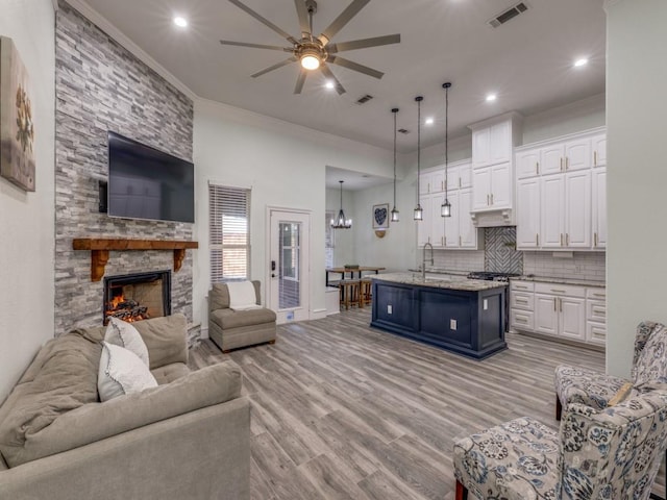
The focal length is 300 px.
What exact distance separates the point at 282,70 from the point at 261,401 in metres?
3.83

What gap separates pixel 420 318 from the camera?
4531 millimetres

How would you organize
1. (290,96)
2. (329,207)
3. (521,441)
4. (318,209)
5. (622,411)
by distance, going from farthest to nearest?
1. (329,207)
2. (318,209)
3. (290,96)
4. (521,441)
5. (622,411)

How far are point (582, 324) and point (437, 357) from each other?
218cm

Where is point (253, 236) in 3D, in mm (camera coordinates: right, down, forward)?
(-1368, -223, 5113)

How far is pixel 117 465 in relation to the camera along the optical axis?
1.13m

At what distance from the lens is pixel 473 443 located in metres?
1.49

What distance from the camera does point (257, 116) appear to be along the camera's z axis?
5.12 meters

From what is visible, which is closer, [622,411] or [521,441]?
[622,411]

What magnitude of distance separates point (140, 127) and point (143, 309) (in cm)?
221

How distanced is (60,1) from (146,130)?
1248 millimetres

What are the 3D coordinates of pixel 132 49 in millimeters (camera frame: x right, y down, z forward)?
(-2265, -2265, 3365)

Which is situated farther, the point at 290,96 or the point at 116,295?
the point at 290,96

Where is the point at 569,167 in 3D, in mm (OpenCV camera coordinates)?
(3536, -1241, 4465)

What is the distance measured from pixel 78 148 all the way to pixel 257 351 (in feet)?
9.90

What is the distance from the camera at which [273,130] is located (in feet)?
17.6

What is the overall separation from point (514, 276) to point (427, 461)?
158 inches

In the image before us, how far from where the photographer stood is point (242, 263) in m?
5.07

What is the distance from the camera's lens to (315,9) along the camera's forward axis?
110 inches

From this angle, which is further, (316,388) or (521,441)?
(316,388)

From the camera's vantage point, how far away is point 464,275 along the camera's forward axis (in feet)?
19.4

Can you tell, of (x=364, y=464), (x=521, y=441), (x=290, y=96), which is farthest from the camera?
(x=290, y=96)

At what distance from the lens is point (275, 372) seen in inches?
135
